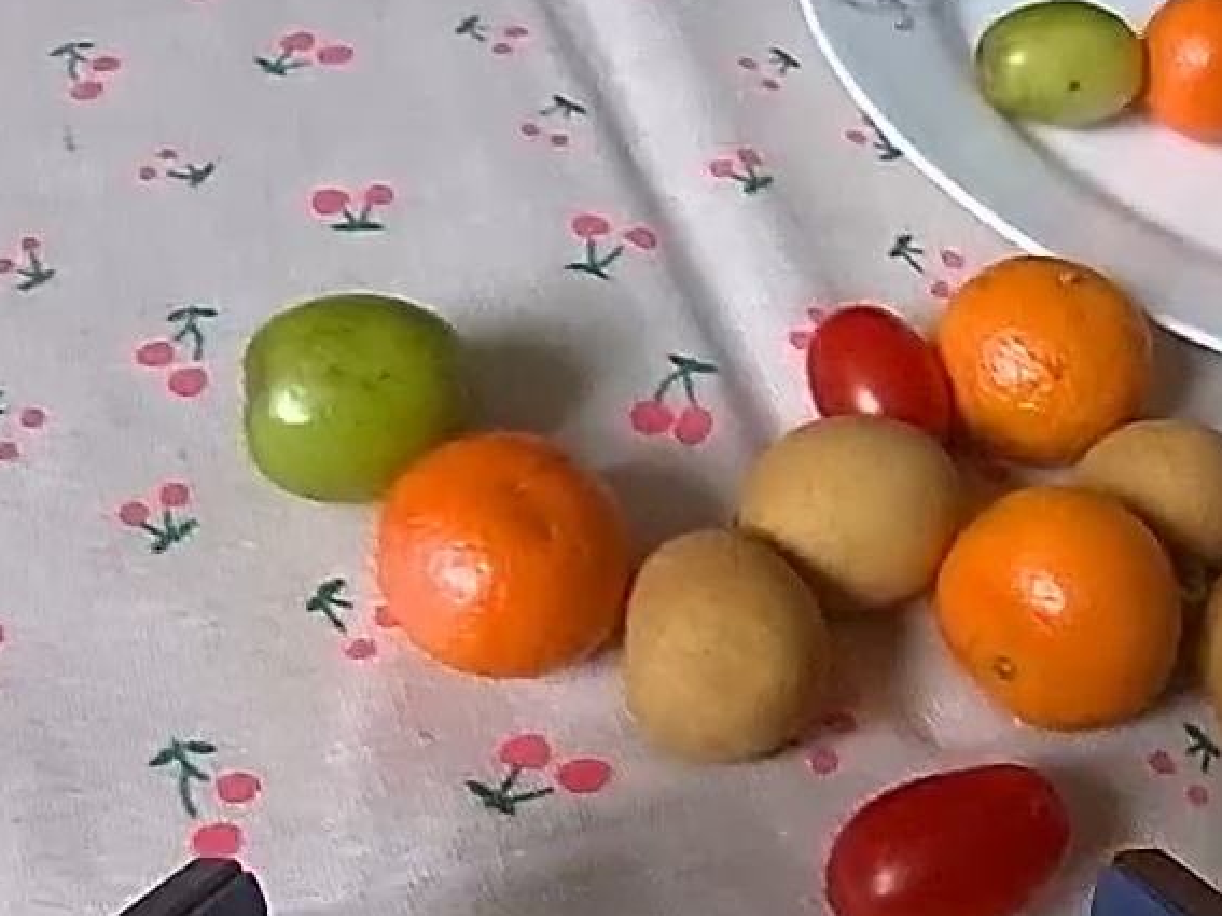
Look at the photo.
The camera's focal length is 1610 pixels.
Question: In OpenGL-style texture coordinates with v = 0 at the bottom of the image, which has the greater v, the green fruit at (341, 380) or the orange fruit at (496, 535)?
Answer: the green fruit

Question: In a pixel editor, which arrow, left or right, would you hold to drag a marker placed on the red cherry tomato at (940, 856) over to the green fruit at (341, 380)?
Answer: left

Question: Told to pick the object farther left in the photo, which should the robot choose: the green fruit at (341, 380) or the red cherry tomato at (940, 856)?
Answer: the green fruit

